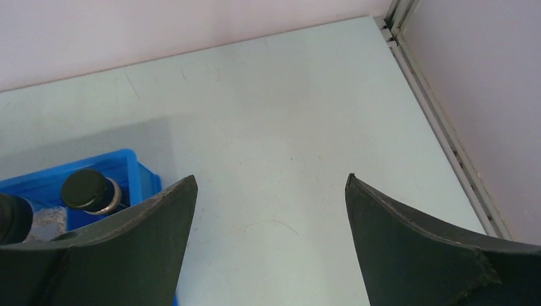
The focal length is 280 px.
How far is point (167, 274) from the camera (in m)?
0.107
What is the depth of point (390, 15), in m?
0.492
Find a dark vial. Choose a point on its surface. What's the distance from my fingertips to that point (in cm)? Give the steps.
Where the fingertips would meet: at (269, 184), depth ≈ 14.9 cm
Dark vial: at (90, 191), depth ≈ 25.8 cm
Ahead = object depth − fingertip depth = 25.8 − 14.9 = 10.9 cm
Right of the fingertips ≈ -17.1 cm
Down from the fingertips ≈ 2.0 cm
Total distance = √(ahead² + right² + down²) = √(10.9² + (-17.1)² + 2.0²) = 20.4 cm
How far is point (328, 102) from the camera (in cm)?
41.8
